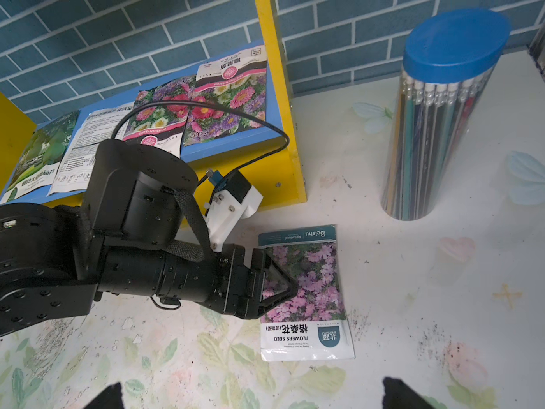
Input: If the end effector should aim straight at the blue lid, what in-plane move is needed? Roughly is fine.
Output: The offset is 6 inches right and 5 inches up.
Input: What's the forward offset of the blue lid from the fingertips along the tool axis? Roughly is fine.
Output: Close to 7 inches.
